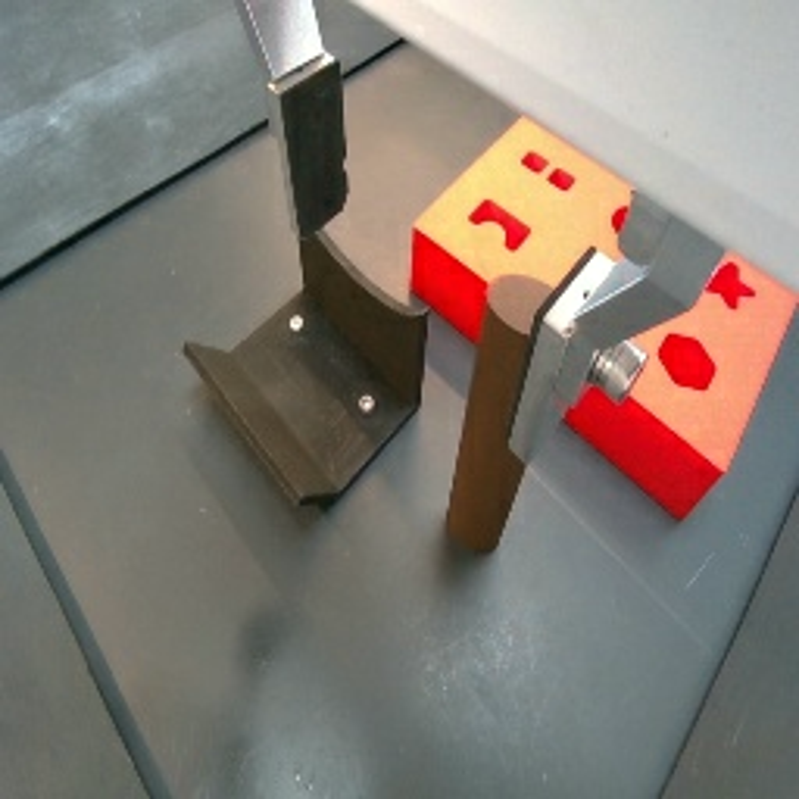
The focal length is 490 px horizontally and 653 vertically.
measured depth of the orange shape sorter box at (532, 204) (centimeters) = 36.5
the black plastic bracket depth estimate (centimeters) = 34.7
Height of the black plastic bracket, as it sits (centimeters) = 6.1
